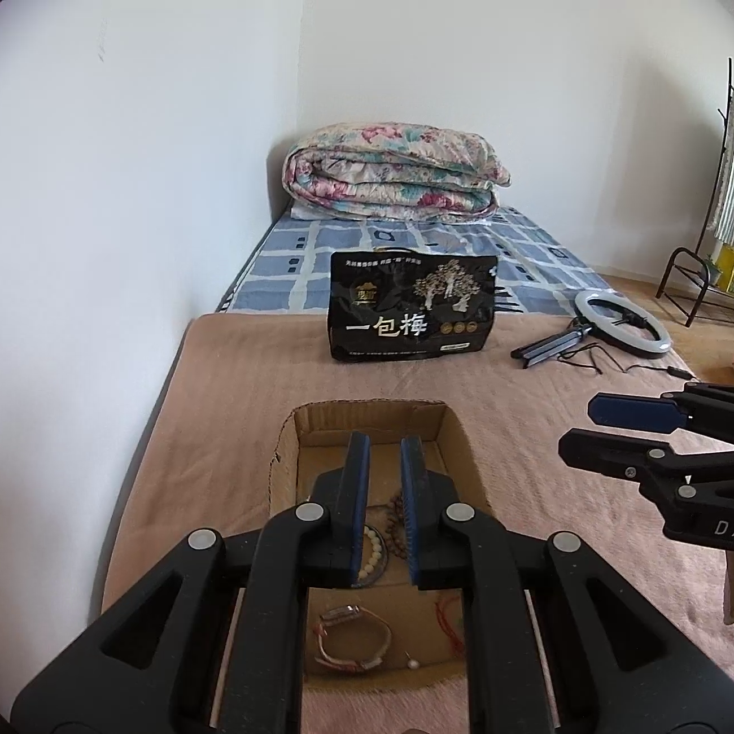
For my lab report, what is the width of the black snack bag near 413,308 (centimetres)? 15.0 centimetres.
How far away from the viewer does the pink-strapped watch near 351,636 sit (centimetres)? 20.5 centimetres.
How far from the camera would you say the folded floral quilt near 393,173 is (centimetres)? 97.0 centimetres.
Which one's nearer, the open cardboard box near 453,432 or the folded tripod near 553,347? The open cardboard box.
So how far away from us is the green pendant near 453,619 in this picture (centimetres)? 22.2 centimetres.
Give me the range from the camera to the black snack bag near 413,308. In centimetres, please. 45.8 centimetres.
